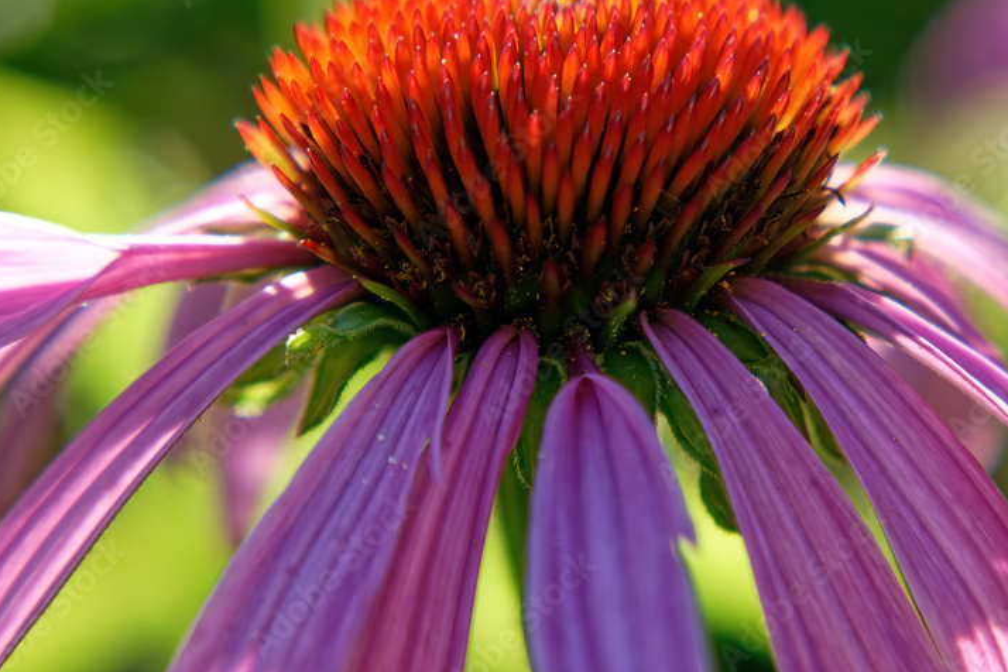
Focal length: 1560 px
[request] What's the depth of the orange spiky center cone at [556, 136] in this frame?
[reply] It's roughly 0.083 metres from the lens.
